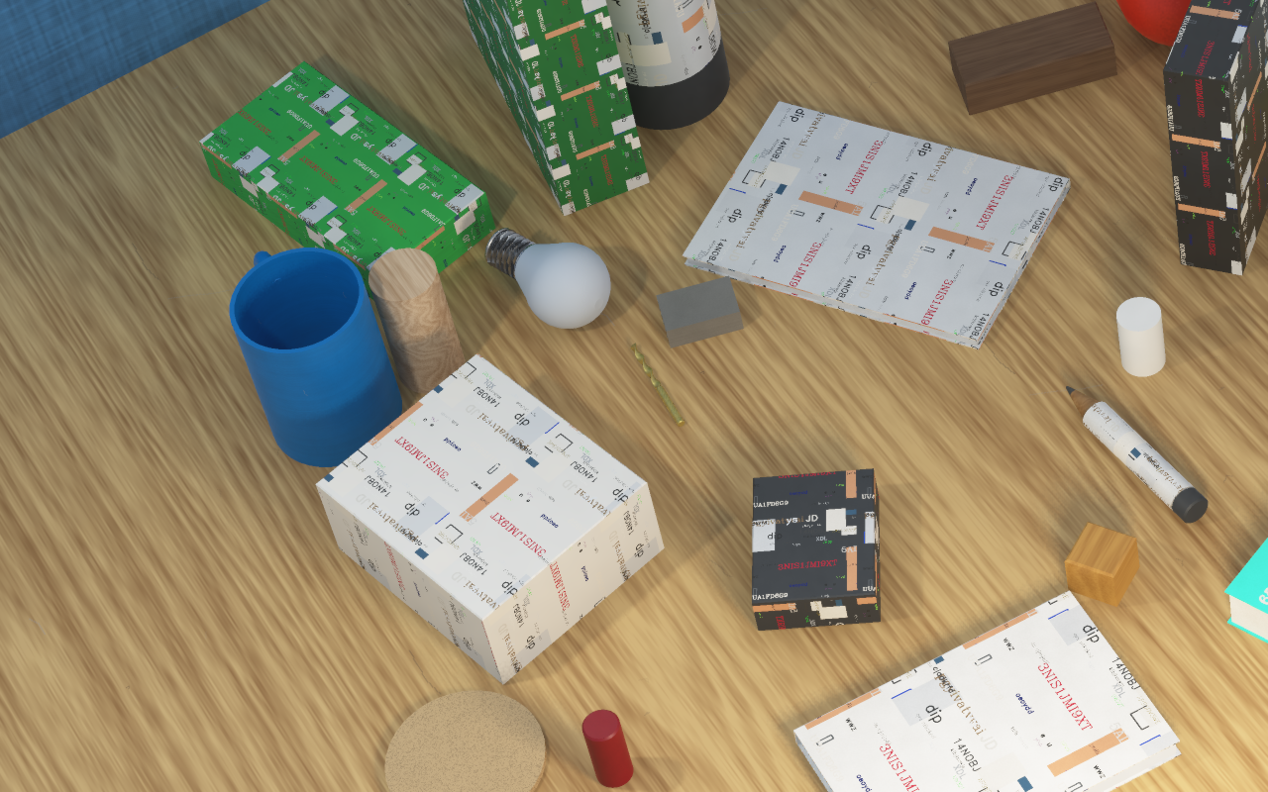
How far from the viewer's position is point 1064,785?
7.133ft

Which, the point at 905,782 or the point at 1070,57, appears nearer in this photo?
the point at 905,782

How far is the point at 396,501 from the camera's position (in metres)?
2.307

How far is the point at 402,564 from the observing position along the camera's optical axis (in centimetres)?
229.4

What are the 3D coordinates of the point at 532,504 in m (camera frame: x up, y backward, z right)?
(-0.061, -2.289, -0.057)

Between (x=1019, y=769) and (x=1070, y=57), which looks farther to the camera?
(x=1070, y=57)

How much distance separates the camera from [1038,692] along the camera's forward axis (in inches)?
87.17

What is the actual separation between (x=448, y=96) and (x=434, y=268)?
238mm

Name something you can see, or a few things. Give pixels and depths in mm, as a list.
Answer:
- cylinder (1140, 337): 2328 mm

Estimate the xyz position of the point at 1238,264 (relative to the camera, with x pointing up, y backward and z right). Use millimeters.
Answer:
(77, -2384, 355)

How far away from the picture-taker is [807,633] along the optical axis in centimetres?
228.1

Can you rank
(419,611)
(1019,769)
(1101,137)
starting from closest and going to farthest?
(1019,769) → (419,611) → (1101,137)

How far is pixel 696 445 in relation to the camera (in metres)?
2.379

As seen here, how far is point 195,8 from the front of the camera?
264.4 cm

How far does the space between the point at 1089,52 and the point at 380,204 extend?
17.45 inches

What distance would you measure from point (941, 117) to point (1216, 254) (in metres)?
0.216

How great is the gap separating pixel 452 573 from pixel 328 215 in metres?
0.321

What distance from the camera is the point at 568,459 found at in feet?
7.563
